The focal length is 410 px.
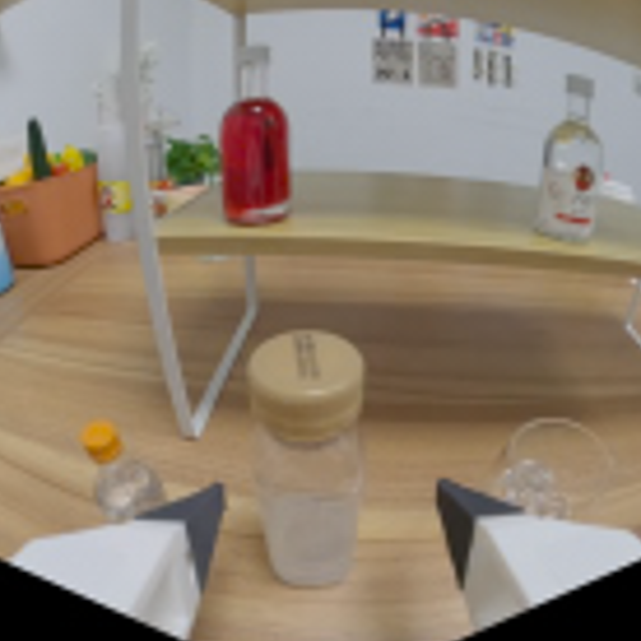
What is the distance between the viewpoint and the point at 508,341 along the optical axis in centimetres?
40.2

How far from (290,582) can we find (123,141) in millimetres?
681

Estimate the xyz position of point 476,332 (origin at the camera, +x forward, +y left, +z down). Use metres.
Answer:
(0.418, -0.168, 0.014)

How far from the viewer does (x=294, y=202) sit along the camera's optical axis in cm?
26.4

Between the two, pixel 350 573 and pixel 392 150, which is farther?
pixel 392 150

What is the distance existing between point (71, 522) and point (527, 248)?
0.32 m

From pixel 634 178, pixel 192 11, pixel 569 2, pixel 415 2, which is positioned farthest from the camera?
pixel 634 178

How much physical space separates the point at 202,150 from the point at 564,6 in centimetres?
130.9

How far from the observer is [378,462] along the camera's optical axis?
0.27m

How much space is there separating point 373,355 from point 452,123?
5.874ft

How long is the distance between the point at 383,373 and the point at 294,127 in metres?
1.80

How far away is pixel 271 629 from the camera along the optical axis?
0.539 ft

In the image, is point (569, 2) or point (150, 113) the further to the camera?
point (150, 113)

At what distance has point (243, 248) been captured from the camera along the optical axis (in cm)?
20.4

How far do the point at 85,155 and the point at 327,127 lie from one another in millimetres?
1453

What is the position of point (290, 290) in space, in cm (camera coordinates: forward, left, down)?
(50.3, 3.8, -3.7)

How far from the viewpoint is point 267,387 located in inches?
4.84

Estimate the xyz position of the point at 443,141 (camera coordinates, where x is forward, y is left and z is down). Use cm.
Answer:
(180.0, -61.0, -87.5)

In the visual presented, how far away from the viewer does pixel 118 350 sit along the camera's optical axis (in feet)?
1.26

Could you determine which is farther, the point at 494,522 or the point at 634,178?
the point at 634,178

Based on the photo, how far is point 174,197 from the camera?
0.61 metres

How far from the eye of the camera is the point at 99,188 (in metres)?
0.63

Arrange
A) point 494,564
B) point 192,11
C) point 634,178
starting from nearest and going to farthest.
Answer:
point 494,564, point 192,11, point 634,178
